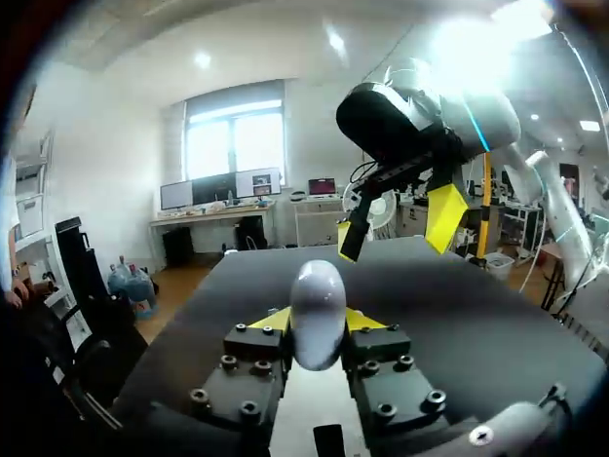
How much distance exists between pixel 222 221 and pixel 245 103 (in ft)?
5.610

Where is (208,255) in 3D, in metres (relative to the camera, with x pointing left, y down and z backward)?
(1.457, 0.404, -2.836)

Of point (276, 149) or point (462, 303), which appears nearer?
point (462, 303)

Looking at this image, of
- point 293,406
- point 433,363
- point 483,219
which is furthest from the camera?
point 483,219

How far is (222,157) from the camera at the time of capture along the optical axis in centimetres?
267.7

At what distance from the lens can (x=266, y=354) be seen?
0.070 metres

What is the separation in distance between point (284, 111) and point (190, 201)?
67.90 inches

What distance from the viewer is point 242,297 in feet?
1.235

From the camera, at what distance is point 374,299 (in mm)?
332

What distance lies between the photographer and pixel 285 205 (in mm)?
2635

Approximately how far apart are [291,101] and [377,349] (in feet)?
9.854

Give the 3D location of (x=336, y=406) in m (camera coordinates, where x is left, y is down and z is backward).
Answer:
(-0.028, 0.171, -0.140)

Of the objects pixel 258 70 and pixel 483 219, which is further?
pixel 258 70

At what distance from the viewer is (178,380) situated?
166 mm

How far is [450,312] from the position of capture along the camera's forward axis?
0.817 feet

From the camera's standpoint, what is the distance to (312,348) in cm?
8.3

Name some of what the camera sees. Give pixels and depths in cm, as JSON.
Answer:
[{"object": "case", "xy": [317, 309], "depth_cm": 7.9}]

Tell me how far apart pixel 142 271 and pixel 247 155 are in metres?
2.013
